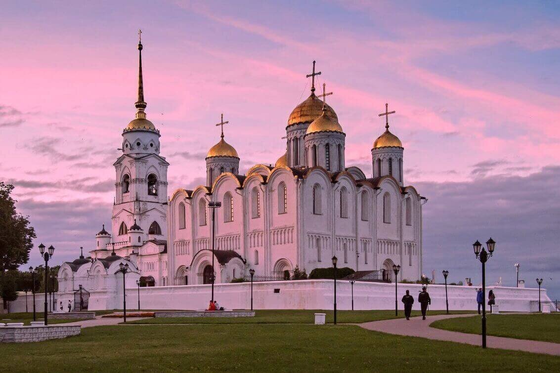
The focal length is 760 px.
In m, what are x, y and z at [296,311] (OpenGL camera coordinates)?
(0.93, -7.15, -43.06)

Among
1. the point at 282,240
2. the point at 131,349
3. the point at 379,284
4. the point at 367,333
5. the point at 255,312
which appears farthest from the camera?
the point at 282,240

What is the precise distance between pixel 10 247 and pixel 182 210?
75.3ft

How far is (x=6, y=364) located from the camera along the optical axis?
57.3 feet

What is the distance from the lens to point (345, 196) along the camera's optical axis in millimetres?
62625

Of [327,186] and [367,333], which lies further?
[327,186]

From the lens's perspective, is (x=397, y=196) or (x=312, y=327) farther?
(x=397, y=196)

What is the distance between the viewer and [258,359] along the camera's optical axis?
1773 centimetres

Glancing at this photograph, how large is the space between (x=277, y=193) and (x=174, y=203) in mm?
14772

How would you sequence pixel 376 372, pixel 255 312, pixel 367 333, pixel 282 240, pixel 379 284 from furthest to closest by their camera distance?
pixel 282 240 → pixel 379 284 → pixel 255 312 → pixel 367 333 → pixel 376 372

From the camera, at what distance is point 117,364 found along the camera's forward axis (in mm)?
17109

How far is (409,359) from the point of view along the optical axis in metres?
17.4

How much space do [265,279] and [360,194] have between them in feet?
36.7

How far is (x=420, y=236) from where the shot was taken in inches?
2753

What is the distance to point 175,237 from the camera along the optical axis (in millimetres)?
70875

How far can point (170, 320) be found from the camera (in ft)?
109

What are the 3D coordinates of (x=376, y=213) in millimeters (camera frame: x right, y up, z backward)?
(8345, -2311, -65438)

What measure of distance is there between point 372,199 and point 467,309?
1385 cm

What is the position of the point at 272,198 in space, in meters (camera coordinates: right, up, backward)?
(-0.64, -1.00, -61.22)

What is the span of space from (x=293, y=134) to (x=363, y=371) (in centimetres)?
5352

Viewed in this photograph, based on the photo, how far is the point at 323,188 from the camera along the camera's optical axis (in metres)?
60.6

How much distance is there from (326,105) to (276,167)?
37.6 feet

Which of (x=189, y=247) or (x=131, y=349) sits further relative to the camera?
(x=189, y=247)
